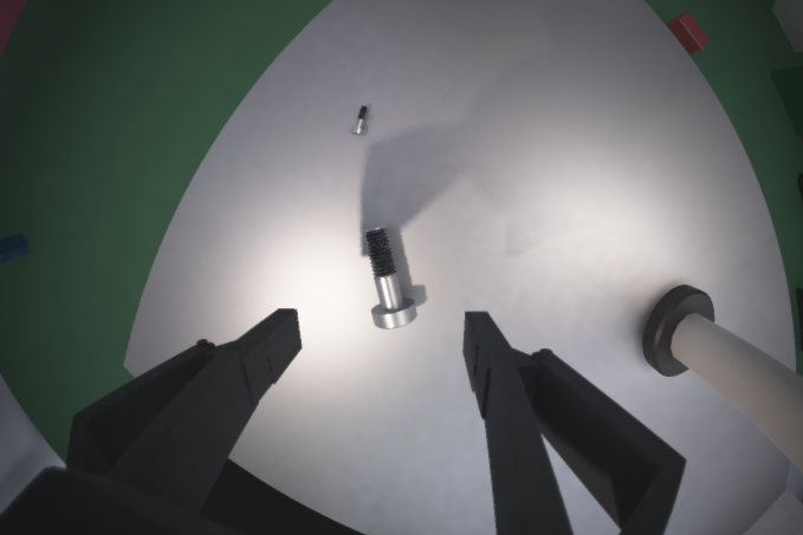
closer to TCP (the bolt located at column 360, row 122/the bolt located at column 387, row 284): The bolt located at column 387, row 284
the spot at pixel column 666, row 98 lateral position vs fingertips: Right 22.9 cm
Fingers up or down in cam image for the spot at pixel column 282, row 240: Up
range to the spot at pixel column 532, row 33 from gripper tips: 23.4 cm
fingers to the spot at pixel column 282, row 240 forward along the approach axis: 8.2 cm
fingertip-to-spot at pixel column 282, row 240 lateral offset: Left 8.2 cm
the spot at pixel column 666, row 98 vertical displacement from TCP boresight, wrist camera: Up 16.6 cm
approach-axis distance from the jaw tips to the spot at pixel column 666, row 98: 8.9 cm
